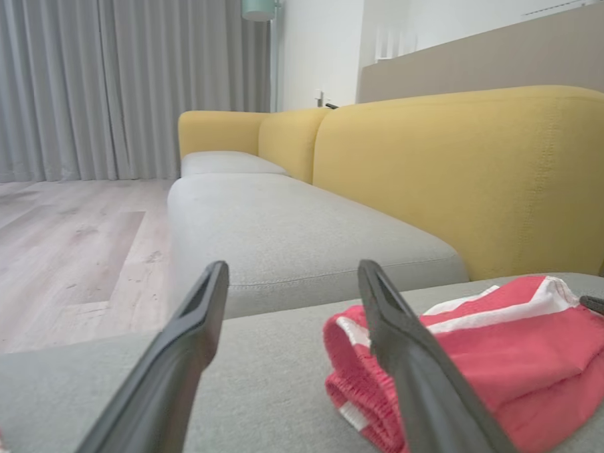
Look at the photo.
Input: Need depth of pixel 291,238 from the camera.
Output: 64.0cm.
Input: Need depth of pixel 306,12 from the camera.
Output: 243.2cm.
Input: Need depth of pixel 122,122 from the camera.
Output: 310.0cm.
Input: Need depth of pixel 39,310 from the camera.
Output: 96.8cm.
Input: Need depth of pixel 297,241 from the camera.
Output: 63.1cm.
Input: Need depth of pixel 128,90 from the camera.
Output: 305.1cm.
